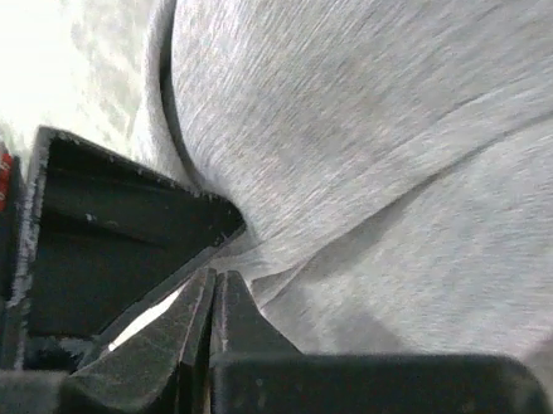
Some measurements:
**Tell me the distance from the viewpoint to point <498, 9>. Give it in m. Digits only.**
0.118

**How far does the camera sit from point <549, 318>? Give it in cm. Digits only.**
12.9

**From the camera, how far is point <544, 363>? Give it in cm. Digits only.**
13.8

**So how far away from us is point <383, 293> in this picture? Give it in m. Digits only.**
0.164

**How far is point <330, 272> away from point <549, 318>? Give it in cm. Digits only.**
6.8

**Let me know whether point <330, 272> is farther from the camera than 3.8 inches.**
Yes.

